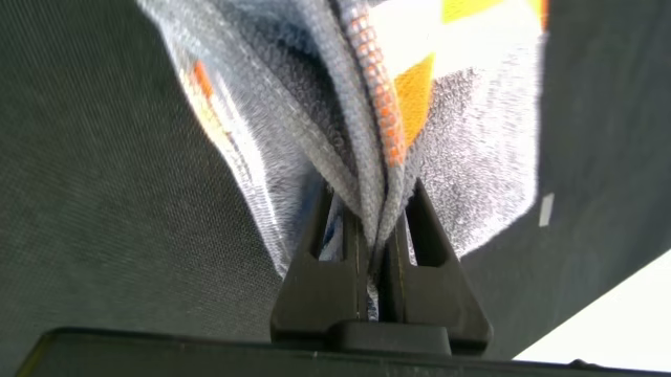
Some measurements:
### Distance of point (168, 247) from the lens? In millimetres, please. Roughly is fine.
142

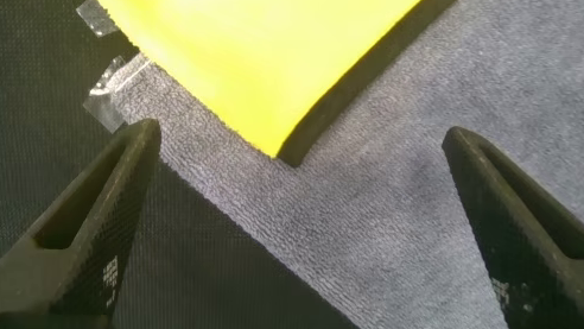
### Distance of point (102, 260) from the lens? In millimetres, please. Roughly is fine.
83

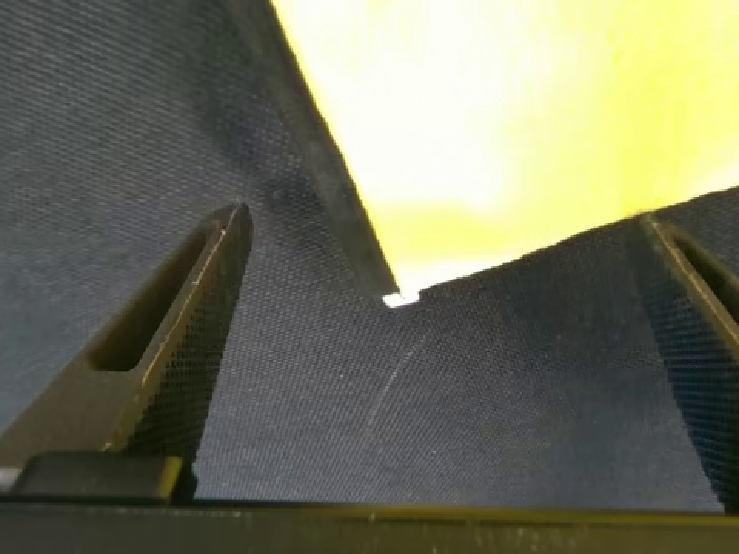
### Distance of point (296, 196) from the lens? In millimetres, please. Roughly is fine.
136

